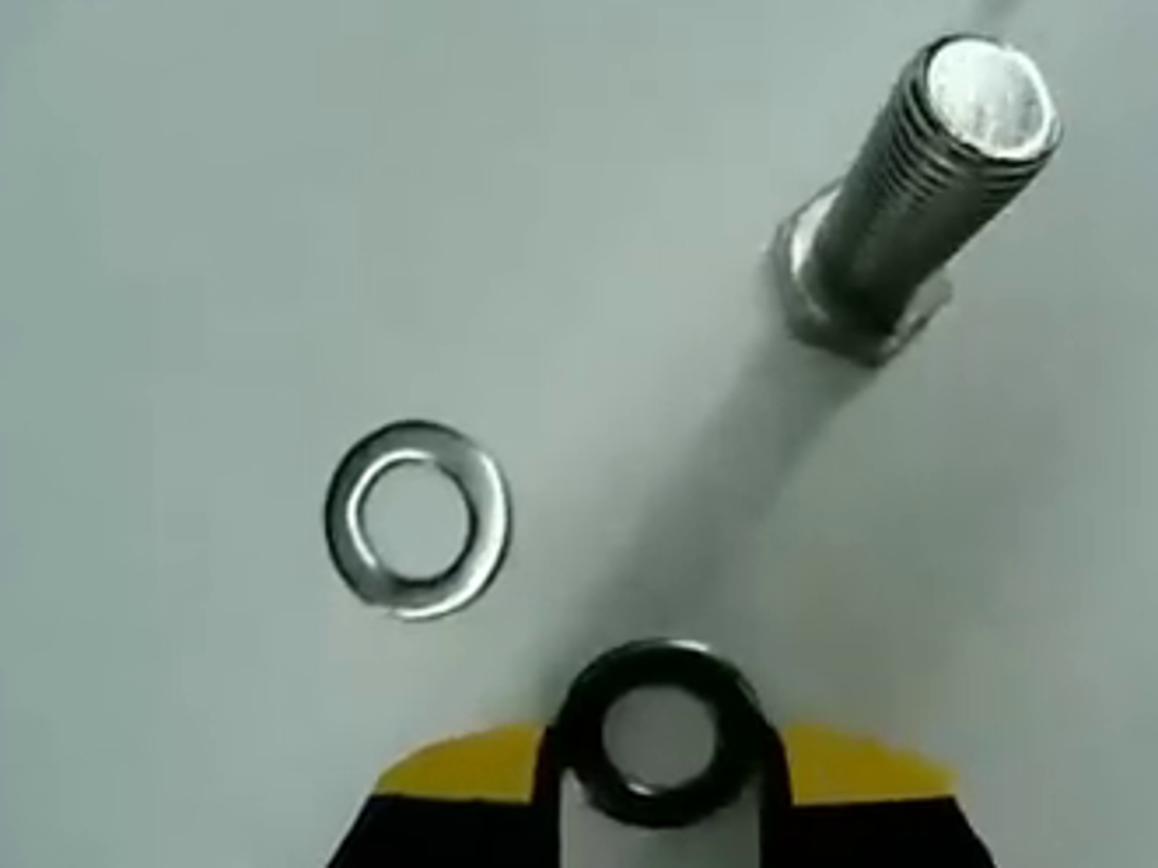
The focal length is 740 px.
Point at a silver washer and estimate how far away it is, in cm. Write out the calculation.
Position in the image: (442, 449)
Edges: (418, 421), (418, 617)
Apparent span = 617 - 421 = 196 px
Physical span: about 3.8 cm
Distance from the camera = focal length * physical span / apparent span = 740 * 3.8 / 196 = 14.3 cm
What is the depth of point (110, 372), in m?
0.141
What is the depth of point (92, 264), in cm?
14.6
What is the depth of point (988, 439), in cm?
13.7
